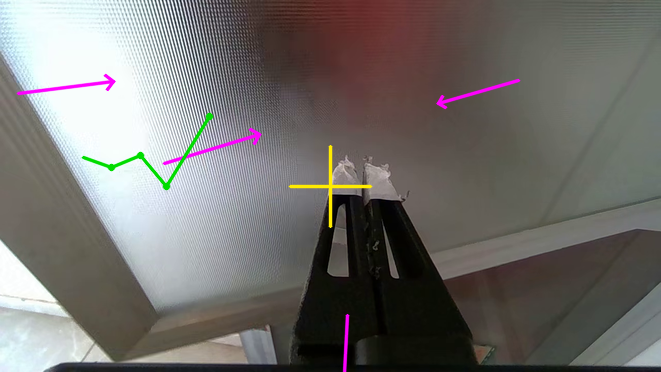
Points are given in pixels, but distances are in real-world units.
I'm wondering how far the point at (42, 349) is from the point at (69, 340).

8.0 centimeters

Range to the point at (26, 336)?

114.1 centimeters

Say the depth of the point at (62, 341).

112.8 centimeters

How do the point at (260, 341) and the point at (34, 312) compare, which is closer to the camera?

The point at (260, 341)

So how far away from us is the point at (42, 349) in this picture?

111.1 centimeters

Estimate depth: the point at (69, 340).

113.1 centimeters

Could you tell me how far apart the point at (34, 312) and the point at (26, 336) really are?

8.5 centimeters

